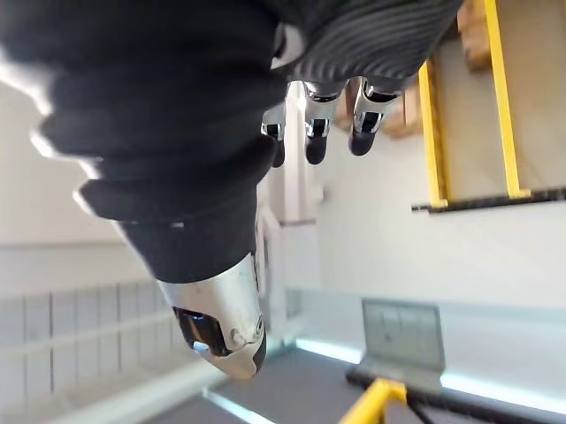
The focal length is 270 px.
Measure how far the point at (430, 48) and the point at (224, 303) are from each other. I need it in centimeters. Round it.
9 centimeters
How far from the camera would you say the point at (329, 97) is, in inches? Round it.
5 inches
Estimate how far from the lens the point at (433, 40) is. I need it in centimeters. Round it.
5 centimeters
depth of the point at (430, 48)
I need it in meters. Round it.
0.06 meters
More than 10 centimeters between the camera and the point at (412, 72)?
nope
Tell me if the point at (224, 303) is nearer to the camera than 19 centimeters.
yep
